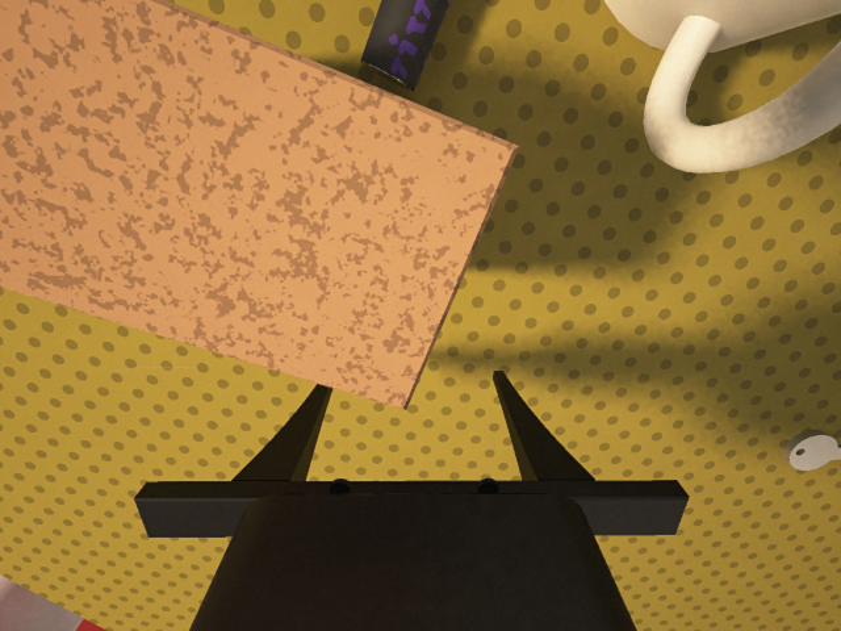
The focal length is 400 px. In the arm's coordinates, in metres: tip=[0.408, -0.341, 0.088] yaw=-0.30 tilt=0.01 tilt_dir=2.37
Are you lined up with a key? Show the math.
Key: at (811, 450)
Spot straight below the gripper: (415, 350)
Error right in the picture: about 0.187 m
Error up in the picture: about -0.049 m
Picture right, in the arm's axes = (cos(yaw), sin(yaw)) = (cos(-0.30), sin(-0.30)) = (0.955, -0.296)
Picture up, in the arm's axes = (-sin(yaw), cos(yaw)) = (0.296, 0.955)
Move = error right * picture right + error up * picture up = 0.187 * (0.955, -0.296) + (-0.049) * (0.296, 0.955) = (0.164, -0.102) m
New position = tip + move = (0.408, -0.341) + (0.164, -0.102) = (0.572, -0.443) m
Length of the move = sqrt(0.164^2 + (-0.102)^2) = 0.193 m
Lined up (within 0.02 m)? 0.193 >= 0.02, so no
